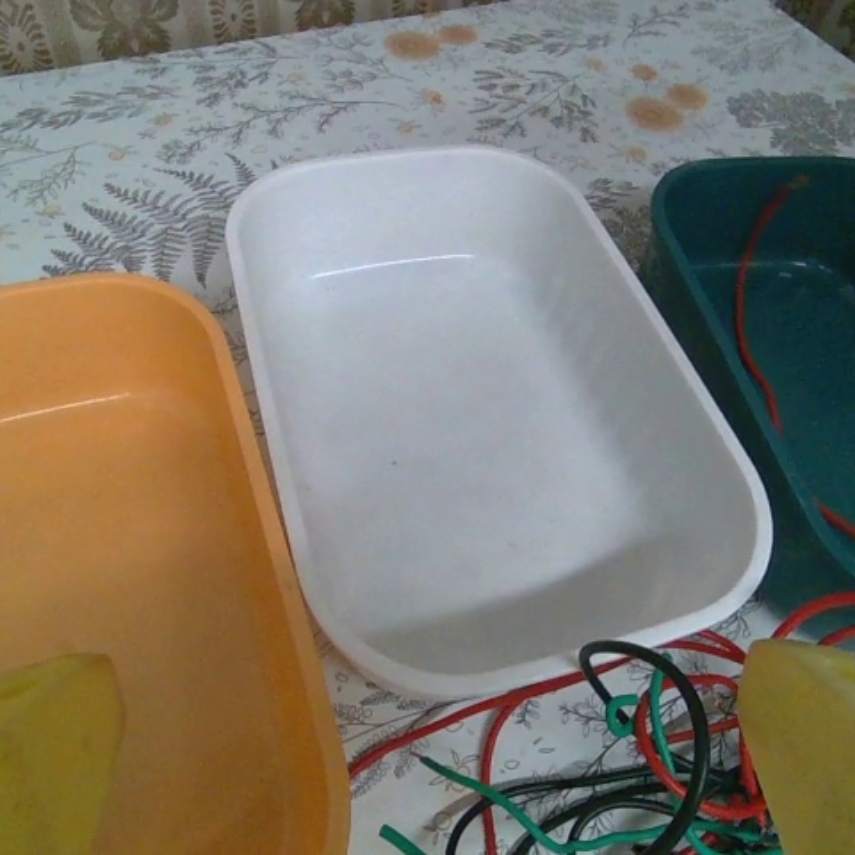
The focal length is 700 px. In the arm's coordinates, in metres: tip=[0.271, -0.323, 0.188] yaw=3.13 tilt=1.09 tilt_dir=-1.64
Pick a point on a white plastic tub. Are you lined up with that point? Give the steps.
White plastic tub: pixel (513, 476)
Spot straight below the gripper: (366, 830)
Offset right in the image ≈ 0.058 m
Offset up in the image ≈ 0.137 m
Image right, in the arm's axes = (cos(yaw), sin(yaw)) = (cos(3.13), sin(3.13)) = (-1.000, 0.012)
Image up, in the arm's axes = (-sin(yaw), cos(yaw)) = (-0.012, -1.000)
Move = offset right × image right + offset up × image up = 0.058 × (-1.000, 0.012) + 0.137 × (-0.012, -1.000) = (-0.060, -0.136) m
Target = tip + move = (0.271, -0.323) + (-0.060, -0.136) = (0.211, -0.459) m
Length of the move = √((-0.060)² + (-0.136)²) = 0.149 m
Lined up (within 0.02 m)? 0.149 ≥ 0.02, so no
